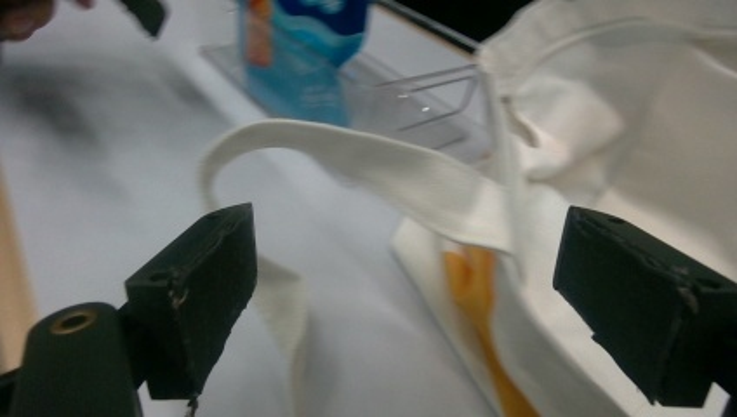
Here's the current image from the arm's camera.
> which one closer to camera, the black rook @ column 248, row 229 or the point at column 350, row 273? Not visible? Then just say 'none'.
none
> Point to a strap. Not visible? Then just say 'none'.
column 374, row 165
